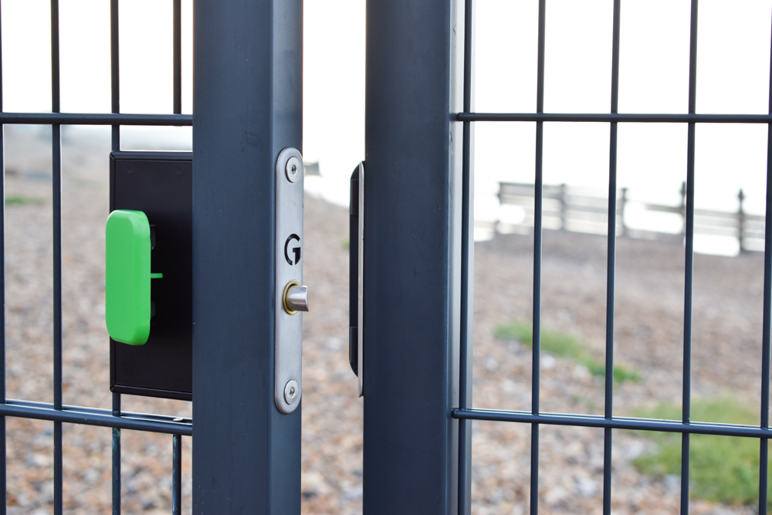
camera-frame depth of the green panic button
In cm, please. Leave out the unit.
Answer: 57.0
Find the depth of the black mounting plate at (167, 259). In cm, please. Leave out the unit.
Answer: 60.6
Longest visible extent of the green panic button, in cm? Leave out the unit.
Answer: 8.7
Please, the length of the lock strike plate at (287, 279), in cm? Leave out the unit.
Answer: 17.2
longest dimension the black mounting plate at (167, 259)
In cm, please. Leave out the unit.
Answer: 16.8
